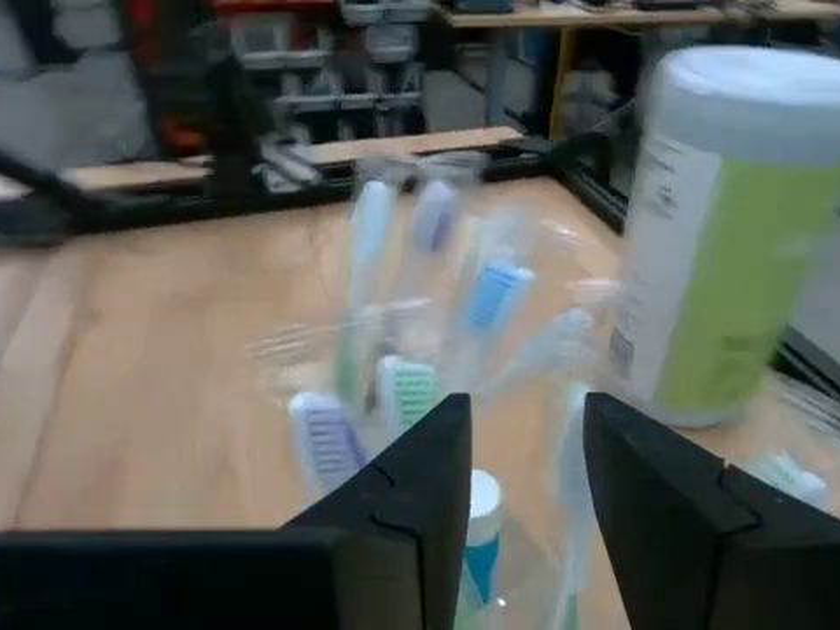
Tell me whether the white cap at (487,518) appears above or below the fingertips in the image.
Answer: below
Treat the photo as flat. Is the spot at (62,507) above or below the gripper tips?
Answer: below
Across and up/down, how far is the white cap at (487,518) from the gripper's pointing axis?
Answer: 0.5 centimetres left; 8.8 centimetres down
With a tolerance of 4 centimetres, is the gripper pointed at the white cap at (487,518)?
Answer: nope
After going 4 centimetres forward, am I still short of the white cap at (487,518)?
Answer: yep
